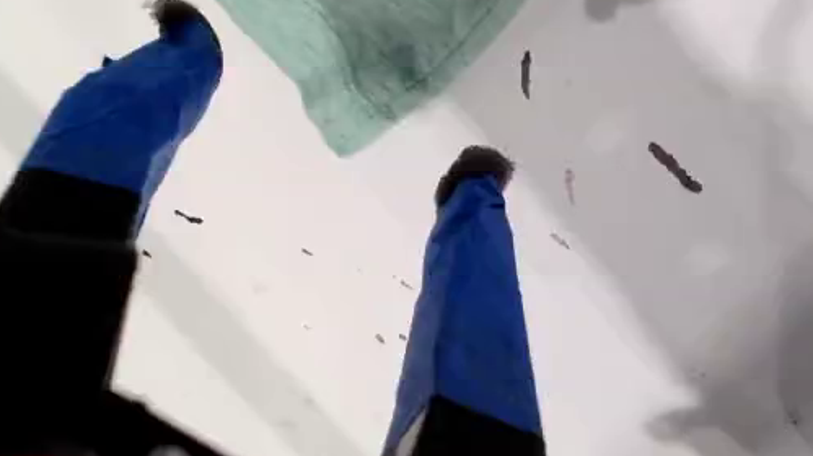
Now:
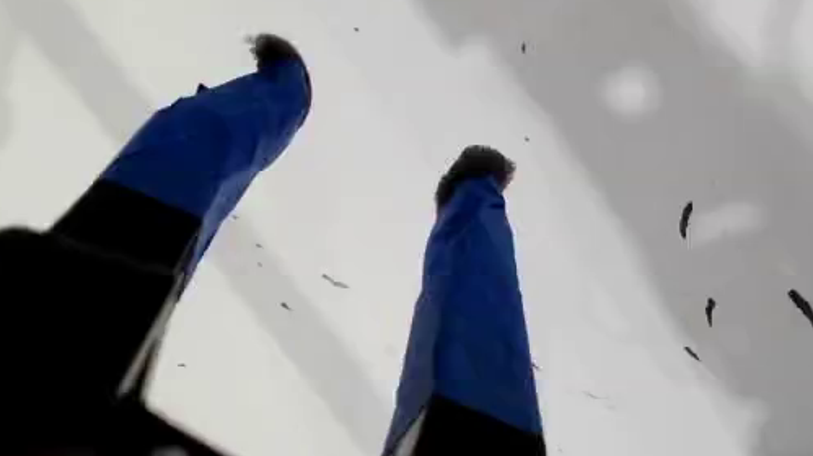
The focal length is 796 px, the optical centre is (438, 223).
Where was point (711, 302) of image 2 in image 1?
[569, 173]
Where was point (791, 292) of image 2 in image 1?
[651, 145]
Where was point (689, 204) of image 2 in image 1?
[524, 53]
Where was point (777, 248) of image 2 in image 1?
[627, 91]
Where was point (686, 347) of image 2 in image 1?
[553, 234]
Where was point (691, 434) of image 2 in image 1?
[578, 340]
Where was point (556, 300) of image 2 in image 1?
[410, 199]
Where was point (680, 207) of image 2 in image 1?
[515, 59]
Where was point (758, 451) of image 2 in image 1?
[652, 352]
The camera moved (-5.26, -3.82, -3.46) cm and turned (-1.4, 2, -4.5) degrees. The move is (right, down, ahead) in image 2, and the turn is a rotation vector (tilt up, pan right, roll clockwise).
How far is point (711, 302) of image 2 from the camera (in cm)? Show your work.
Same point in image 1: (569, 173)
Lens distortion: small
Without the rotation = (569, 173) rotated by (1.4, -2, 4.5) degrees = (545, 163)
Shift in x = 545 - 711 = -166 px
Pixels from centre = 545 - 438 = 107 px
Depth = (focal length × move right - pixels from centre × move ahead) / shift = (796 × (-5.26) - 107 × (-3.46)) / (-166) = (-4186.96 - (-370.22)) / (-166) = -3816.74 / (-166) = 23.0 cm
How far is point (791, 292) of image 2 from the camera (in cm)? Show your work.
Same point in image 1: (651, 145)
Lens distortion: small
Without the rotation = (651, 145) rotated by (1.4, -2, 4.5) degrees = (628, 142)
Shift in x = 628 - 791 = -163 px
Pixels from centre = 628 - 438 = 190 px
Depth = (focal length × move right - pixels from centre × move ahead) / shift = (796 × (-5.26) - 190 × (-3.46)) / (-163) = (-4186.96 - (-657.4)) / (-163) = -3529.56 / (-163) = 21.7 cm
